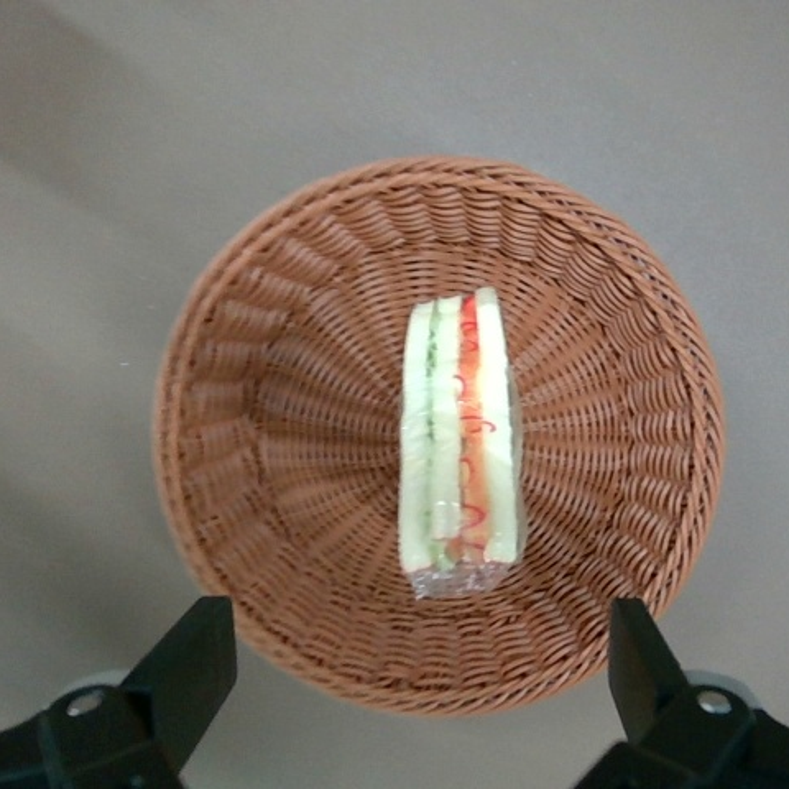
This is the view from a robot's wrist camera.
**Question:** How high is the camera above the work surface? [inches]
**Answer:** 14.8

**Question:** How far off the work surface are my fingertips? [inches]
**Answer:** 8.7

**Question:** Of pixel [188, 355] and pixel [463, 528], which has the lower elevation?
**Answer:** pixel [188, 355]

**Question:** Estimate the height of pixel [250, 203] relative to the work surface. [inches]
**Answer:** 0.0

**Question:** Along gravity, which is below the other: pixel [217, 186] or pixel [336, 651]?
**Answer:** pixel [217, 186]

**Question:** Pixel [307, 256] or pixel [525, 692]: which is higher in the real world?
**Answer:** pixel [525, 692]

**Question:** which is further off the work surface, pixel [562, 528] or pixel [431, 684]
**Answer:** pixel [431, 684]

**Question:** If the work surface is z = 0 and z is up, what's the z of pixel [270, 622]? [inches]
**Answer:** 1.9

